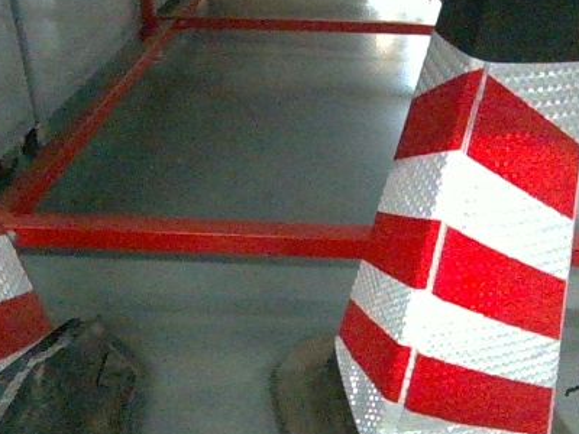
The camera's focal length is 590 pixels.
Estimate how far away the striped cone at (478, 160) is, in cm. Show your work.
Real size ≈ 15.8 cm
Edge pixels: (397, 151), (578, 173)
Apparent size = √((578 − 397)² + (173 − 151)²) = 182 px
Depth = focal length × real size ÷ apparent size = 590 × 15.8 ÷ 182 = 51.2 cm
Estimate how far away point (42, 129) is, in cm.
135.5
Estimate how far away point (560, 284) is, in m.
0.534
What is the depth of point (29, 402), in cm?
7.7
